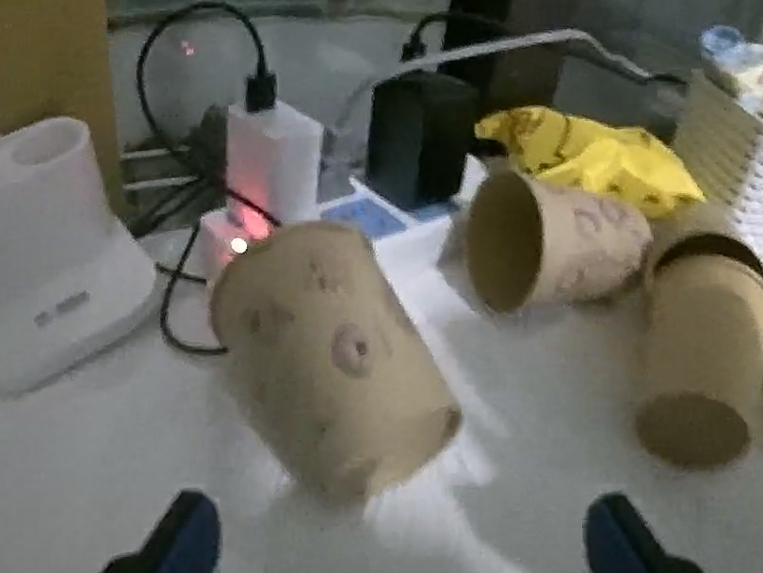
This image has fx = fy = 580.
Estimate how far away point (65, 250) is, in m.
0.234
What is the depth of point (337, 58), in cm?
38.7
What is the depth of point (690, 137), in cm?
35.7
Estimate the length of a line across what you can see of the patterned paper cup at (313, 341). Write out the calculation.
Physical size ~ 10.2 cm
Edges: (257, 241), (396, 486)
Size in pixels = sqrt((396 - 257)**2 + (486 - 241)**2) = 282 px
